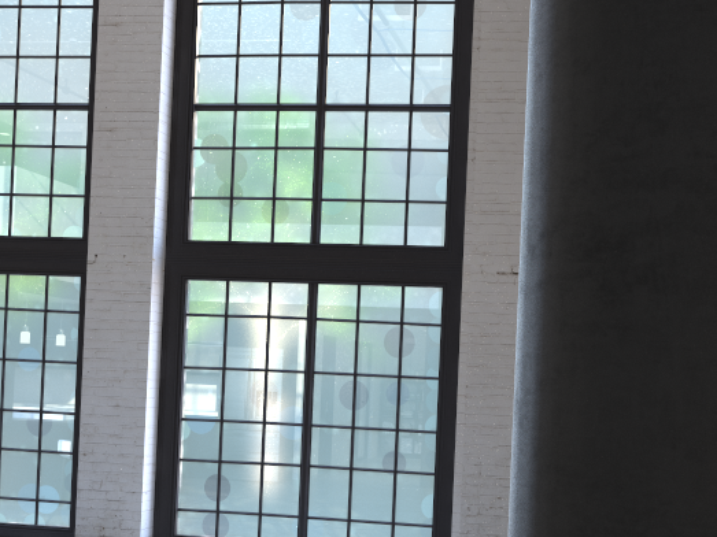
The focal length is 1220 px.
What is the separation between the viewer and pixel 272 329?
32.1 ft

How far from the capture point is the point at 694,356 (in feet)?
4.71

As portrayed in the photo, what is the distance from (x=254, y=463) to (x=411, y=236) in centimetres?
221

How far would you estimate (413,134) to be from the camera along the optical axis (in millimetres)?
9692

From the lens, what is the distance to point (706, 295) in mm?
1440

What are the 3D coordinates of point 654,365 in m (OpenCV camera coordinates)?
(0.36, 0.12, 1.45)

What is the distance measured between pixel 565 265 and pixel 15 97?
31.2 ft

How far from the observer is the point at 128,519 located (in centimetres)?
956

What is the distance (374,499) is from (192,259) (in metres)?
2.43

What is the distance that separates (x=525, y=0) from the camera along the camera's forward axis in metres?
9.27

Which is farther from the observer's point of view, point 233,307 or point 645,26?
point 233,307

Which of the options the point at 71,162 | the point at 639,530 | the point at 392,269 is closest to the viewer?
the point at 639,530

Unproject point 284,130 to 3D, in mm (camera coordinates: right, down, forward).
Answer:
(-591, -1099, 9922)

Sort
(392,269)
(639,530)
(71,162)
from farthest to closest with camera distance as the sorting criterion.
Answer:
(71,162) → (392,269) → (639,530)

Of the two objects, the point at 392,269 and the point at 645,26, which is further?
the point at 392,269

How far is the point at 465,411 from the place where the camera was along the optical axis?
9.07 meters

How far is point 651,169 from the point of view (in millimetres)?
1481

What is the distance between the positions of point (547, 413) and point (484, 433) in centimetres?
757

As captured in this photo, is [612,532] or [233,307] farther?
[233,307]

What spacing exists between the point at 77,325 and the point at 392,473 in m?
2.91

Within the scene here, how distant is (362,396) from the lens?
31.4ft

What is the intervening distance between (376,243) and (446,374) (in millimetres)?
1188

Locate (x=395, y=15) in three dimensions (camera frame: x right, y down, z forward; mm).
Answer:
(298, -1993, 9811)
